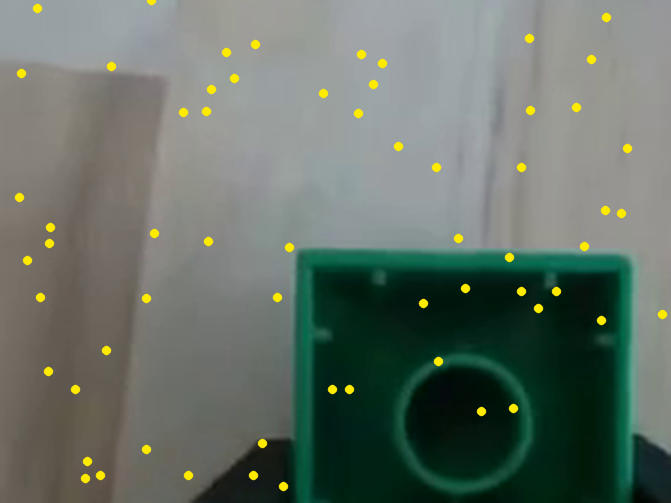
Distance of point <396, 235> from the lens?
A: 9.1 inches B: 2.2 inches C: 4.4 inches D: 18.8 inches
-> C
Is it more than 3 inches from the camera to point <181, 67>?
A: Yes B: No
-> A
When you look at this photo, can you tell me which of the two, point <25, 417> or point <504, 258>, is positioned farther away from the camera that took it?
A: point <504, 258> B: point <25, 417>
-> B
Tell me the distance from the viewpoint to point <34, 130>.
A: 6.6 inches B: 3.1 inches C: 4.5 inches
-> C
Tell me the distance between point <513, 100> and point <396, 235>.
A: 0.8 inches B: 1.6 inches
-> A
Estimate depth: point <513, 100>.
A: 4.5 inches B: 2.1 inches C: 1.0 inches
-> A
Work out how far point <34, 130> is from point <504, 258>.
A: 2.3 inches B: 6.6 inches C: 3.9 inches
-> A
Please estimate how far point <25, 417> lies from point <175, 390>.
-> 0.7 inches
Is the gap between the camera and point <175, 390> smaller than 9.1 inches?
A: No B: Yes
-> B
